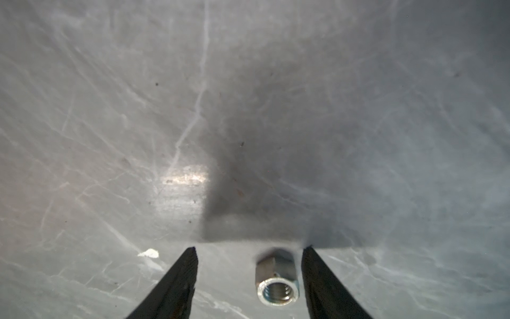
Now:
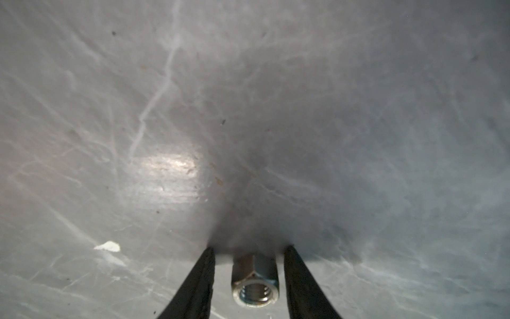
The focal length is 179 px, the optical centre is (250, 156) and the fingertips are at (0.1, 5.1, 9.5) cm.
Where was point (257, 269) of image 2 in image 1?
[278, 270]
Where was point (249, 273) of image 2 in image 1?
[271, 273]
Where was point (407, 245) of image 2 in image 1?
[419, 244]
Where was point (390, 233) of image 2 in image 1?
[401, 234]
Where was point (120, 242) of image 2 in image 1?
[158, 249]
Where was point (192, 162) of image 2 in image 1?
[217, 178]
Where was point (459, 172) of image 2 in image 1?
[460, 173]
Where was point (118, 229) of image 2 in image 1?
[157, 238]
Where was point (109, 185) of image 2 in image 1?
[151, 200]
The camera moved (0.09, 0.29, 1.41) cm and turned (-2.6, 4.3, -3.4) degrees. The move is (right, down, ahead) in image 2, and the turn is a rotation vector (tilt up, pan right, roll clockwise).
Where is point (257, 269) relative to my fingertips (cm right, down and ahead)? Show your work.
Same point in image 1: (278, 270)
Lens distortion: small
Without the rotation = (278, 270) rotated by (2.6, -4.3, 3.4) degrees = (257, 259)
Disparity in y = 259 − 269 = -10 px
Pixels from centre = 259 − 156 = 103 px
Depth = (focal length × move down − pixels from centre × move ahead) / disparity = (179 × 0.29 − 103 × 1.41) / (-10) = (51.91 − 145.23) / (-10) = -93.32 / (-10) = 9.3 cm
Right of the camera ≈ 0.4 cm
Down from the camera ≈ 5.5 cm
From the fingertips = (right, down, depth) − fingertips = (0.4, 5.5, 9.3) − (0.1, 5.1, 9.5) = (0.3, 0.4, -0.2) cm
Would the fingertips close on that exact spot? yes
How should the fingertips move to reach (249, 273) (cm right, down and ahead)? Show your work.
Same point in image 1: (271, 273)
Lens distortion: small
Without the rotation = (271, 273) rotated by (2.6, -4.3, 3.4) degrees = (251, 262)
Disparity in y = 262 − 273 = -11 px
Pixels from centre = 262 − 156 = 106 px
Depth = (focal length × move down − pixels from centre × move ahead) / disparity = (179 × 0.29 − 106 × 1.41) / (-11) = (51.91 − 149.46) / (-11) = -97.55 / (-11) = 8.9 cm
Right of the camera ≈ 0.0 cm
Down from the camera ≈ 5.4 cm
From the fingertips = (right, down, depth) − fingertips = (0.0, 5.4, 8.9) − (0.1, 5.1, 9.5) = (-0.1, 0.3, -0.6) cm
Would the fingertips close on that exact spot? yes
